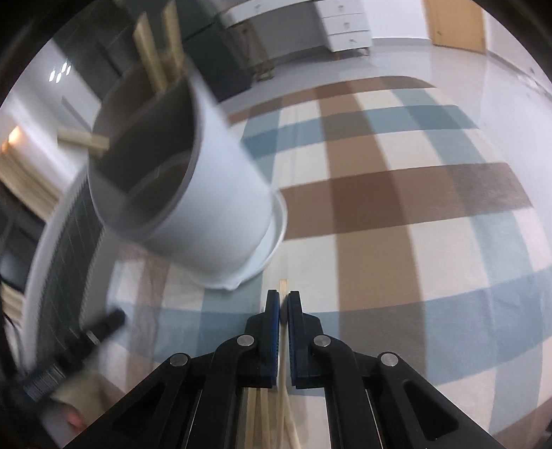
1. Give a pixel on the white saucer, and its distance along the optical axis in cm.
(278,222), 18.6 centimeters
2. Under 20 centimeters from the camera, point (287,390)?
yep
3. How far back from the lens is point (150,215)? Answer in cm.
12.5
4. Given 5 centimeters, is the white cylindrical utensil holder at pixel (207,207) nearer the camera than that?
nope
